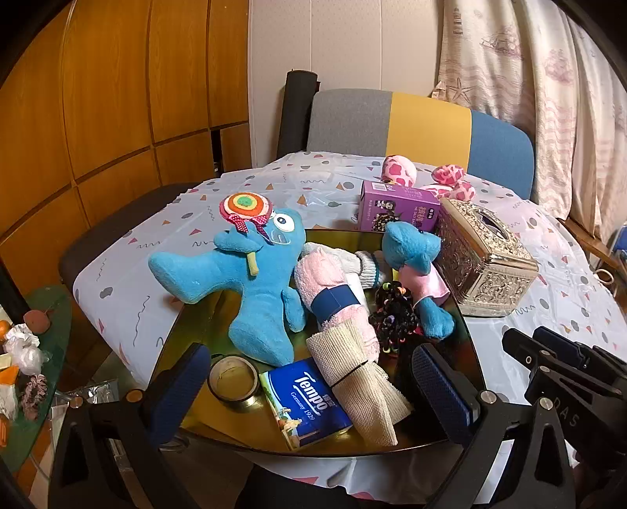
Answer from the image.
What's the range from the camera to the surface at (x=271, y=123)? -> 129.9 cm.
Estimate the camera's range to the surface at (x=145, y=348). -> 23.6 cm.
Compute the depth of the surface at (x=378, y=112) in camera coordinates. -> 87.7 cm.
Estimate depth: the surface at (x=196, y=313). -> 24.5 cm.
